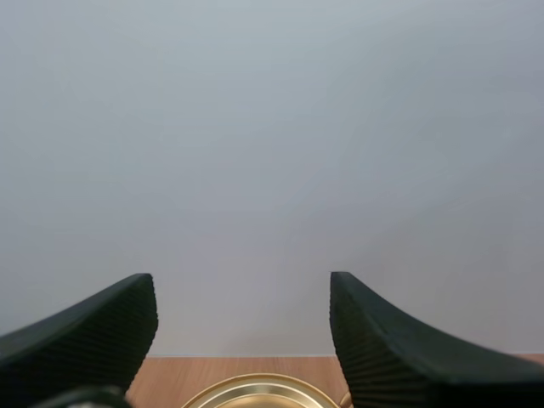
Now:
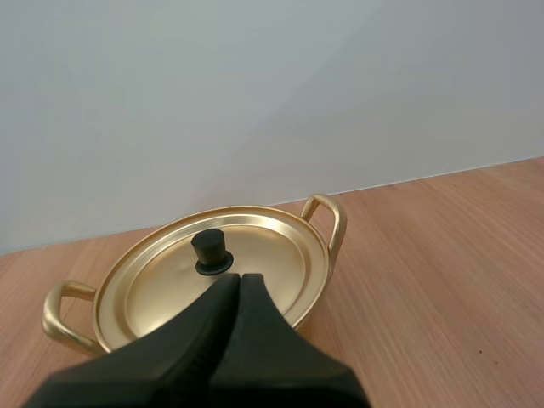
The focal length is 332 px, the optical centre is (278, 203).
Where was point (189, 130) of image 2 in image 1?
[247, 281]
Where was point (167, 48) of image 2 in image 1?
[244, 217]
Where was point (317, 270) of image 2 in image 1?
out of view
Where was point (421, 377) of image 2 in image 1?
out of view
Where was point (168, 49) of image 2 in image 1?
[245, 218]
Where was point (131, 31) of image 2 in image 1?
[218, 202]
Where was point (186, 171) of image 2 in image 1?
[236, 314]
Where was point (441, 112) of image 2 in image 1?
[480, 298]
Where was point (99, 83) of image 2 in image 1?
[183, 235]
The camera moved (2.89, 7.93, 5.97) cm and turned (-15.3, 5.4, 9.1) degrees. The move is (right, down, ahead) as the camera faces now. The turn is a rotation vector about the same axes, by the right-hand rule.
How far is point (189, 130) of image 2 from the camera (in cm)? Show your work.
Same point in image 1: (247, 281)
Lens distortion: small
Corrected for the turn = (247, 281) rotated by (15.3, -5.4, -9.1) degrees = (222, 198)
Parallax in y = 198 - 130 = 68 px
Pixels from centre = 198 - 203 = -5 px
Depth = (focal length * move down - pixels from centre * move ahead) / parallax = (332 * 7.93 - (-5) * 5.97) / 68 = (2632.76 - (-29.85)) / 68 = 2662.61 / 68 = 39.2 cm
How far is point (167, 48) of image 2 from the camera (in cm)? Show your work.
Same point in image 1: (244, 217)
Lens distortion: small
Corrected for the turn = (244, 217) rotated by (15.3, -5.4, -9.1) degrees = (206, 135)
Parallax in y = 135 - 48 = 87 px
Pixels from centre = 135 - 203 = -68 px
Depth = (focal length * move down - pixels from centre * move ahead) / parallax = (332 * 7.93 - (-68) * 5.97) / 87 = (2632.76 - (-405.96)) / 87 = 3038.72 / 87 = 34.9 cm
